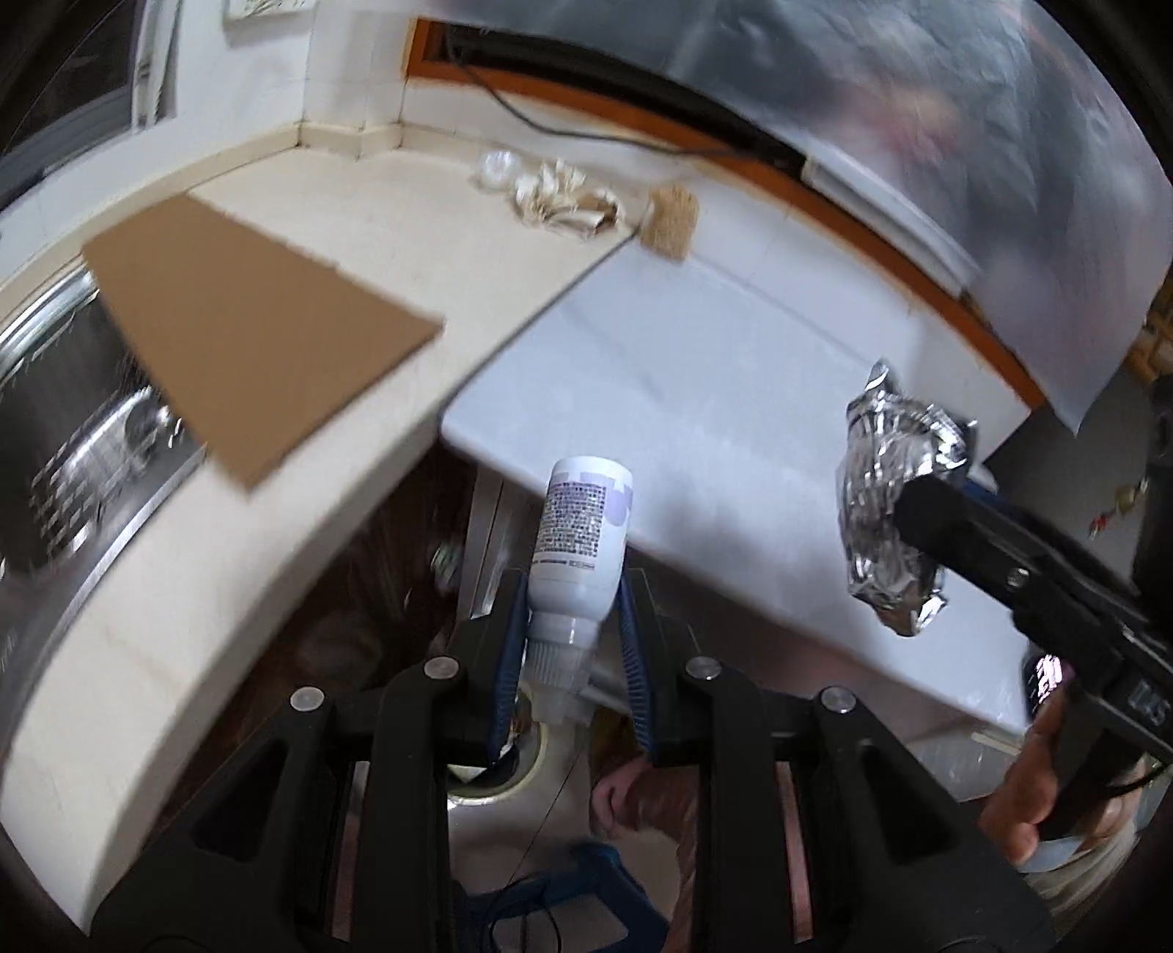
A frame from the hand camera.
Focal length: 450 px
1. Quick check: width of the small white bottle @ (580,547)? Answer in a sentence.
A gripper closing on the small white bottle @ (580,547) needs an opening of about 0.9 inches.
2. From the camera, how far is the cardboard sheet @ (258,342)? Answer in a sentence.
The depth of the cardboard sheet @ (258,342) is 8.6 inches.
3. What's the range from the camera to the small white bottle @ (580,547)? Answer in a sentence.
The small white bottle @ (580,547) appears at a camera distance of 4.4 inches.
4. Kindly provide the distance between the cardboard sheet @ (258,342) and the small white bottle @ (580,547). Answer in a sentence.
The 3D distance between the cardboard sheet @ (258,342) and the small white bottle @ (580,547) comes to 9.5 inches.
